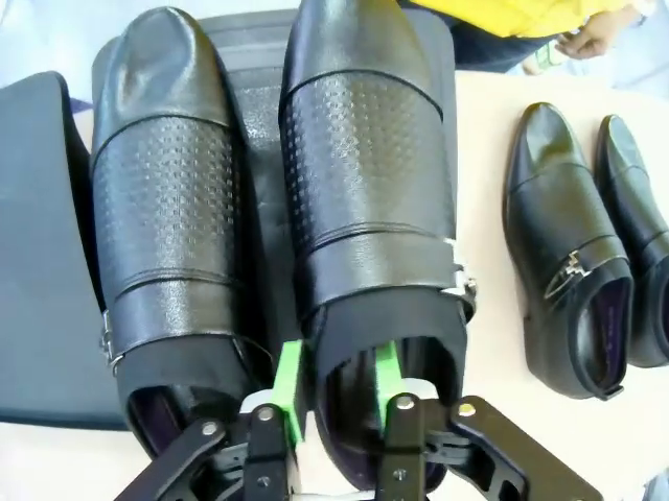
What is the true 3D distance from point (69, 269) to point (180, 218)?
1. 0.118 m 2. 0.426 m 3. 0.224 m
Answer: 1
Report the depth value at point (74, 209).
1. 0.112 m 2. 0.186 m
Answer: 2
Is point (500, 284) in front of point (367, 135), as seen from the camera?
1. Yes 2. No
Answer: 2
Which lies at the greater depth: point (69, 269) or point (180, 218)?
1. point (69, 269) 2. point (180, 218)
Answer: 1
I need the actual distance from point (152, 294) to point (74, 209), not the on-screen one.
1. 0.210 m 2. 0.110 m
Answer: 2
